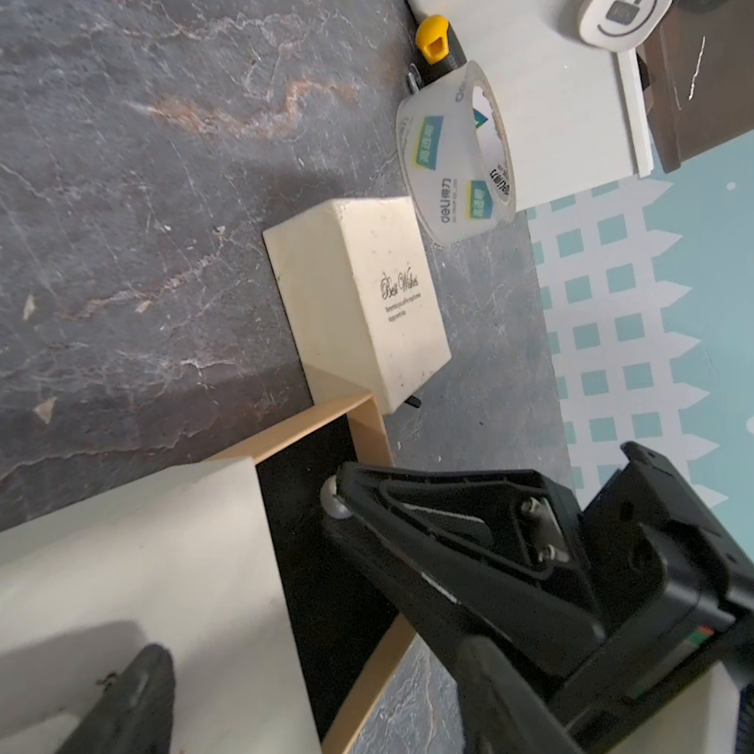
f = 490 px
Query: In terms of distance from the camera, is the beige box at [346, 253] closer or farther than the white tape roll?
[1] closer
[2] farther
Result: 1
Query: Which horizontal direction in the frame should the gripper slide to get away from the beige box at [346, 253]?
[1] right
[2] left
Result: 2
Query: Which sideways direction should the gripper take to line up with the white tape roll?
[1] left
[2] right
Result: 2
